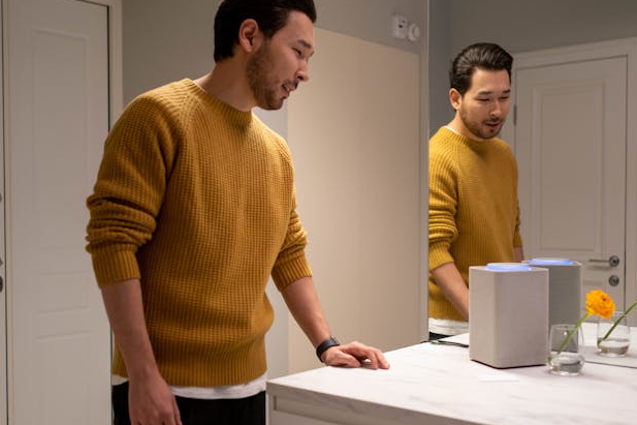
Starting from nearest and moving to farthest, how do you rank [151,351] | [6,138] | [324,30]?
[151,351] < [324,30] < [6,138]

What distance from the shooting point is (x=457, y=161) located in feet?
6.78

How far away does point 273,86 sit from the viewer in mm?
1549

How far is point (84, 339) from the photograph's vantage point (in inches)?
130

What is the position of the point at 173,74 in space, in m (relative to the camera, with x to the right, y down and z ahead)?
(-0.56, -0.53, 3.00)

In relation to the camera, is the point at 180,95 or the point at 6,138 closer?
the point at 180,95

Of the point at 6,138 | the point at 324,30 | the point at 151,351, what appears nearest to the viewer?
the point at 151,351

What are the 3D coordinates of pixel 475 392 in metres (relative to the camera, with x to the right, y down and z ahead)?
(0.27, 0.31, 1.33)

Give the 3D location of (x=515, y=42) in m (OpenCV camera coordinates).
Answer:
(0.46, -0.39, 1.80)

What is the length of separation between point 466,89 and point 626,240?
1.91 ft

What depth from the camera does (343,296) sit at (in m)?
2.45

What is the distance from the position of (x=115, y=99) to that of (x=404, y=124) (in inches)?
58.0

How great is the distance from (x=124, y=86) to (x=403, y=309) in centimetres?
166

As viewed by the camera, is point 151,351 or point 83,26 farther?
point 83,26

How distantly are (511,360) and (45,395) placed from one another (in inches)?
89.0

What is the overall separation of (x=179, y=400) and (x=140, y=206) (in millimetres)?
380

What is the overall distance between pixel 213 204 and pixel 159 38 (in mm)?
1824

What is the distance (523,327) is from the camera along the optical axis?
5.03 ft

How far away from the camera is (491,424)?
3.73ft

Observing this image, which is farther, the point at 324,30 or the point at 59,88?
the point at 59,88

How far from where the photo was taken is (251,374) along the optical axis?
1.53m

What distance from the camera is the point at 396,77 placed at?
2.36 m

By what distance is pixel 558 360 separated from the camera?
4.86ft
